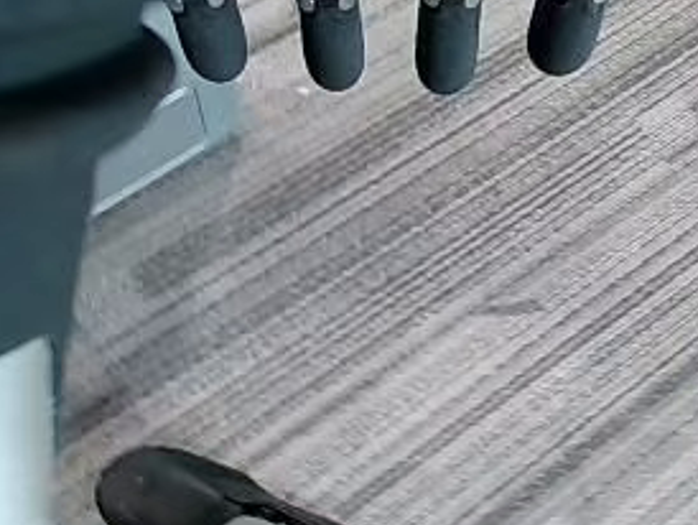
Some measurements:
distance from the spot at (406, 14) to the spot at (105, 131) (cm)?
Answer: 57.6
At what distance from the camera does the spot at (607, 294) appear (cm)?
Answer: 57.5
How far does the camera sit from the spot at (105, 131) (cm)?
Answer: 6.7
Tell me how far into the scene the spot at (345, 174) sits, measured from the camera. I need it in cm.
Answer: 57.3
